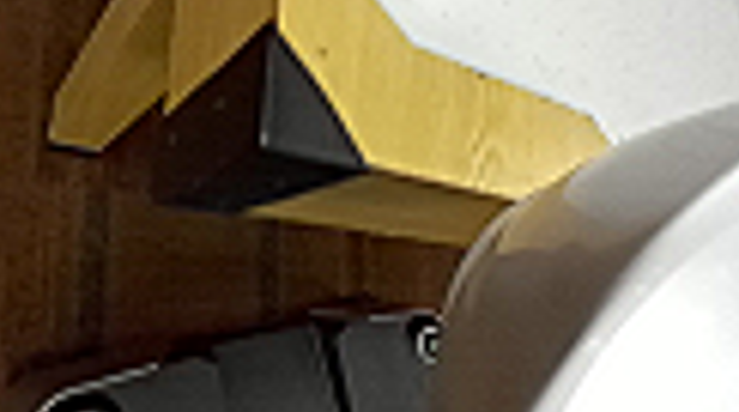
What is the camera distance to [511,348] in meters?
0.107

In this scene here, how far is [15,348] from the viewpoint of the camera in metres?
0.802

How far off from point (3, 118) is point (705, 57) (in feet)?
3.073

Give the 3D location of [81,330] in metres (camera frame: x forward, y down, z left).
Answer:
(0.856, 0.200, 0.463)

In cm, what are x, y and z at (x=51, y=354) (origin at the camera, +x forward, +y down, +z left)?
(82.9, 23.2, 49.7)

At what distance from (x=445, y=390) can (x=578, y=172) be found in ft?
0.197

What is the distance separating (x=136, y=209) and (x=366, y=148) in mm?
813

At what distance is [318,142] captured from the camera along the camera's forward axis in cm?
21.4

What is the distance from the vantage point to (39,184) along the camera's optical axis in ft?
2.794

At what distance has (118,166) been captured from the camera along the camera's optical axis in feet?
3.039

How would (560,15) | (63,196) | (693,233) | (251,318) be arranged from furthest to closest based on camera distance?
(251,318), (63,196), (560,15), (693,233)

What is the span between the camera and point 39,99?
86.9 cm

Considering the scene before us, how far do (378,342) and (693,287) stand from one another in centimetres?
73.8

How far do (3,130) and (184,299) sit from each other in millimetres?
399

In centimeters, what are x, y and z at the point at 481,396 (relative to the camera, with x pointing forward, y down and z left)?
(10.9, 3.8, -2.2)

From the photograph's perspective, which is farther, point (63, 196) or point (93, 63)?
point (63, 196)

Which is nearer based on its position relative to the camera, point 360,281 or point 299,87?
point 299,87

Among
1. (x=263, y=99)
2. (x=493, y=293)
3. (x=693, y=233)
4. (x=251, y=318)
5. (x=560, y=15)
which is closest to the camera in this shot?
(x=693, y=233)

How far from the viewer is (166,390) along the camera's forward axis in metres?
0.660

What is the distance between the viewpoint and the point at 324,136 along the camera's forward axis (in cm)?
21.6

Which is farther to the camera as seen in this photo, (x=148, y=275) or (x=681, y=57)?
(x=148, y=275)

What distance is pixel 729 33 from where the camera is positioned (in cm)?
56.3

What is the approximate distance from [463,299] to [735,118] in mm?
68
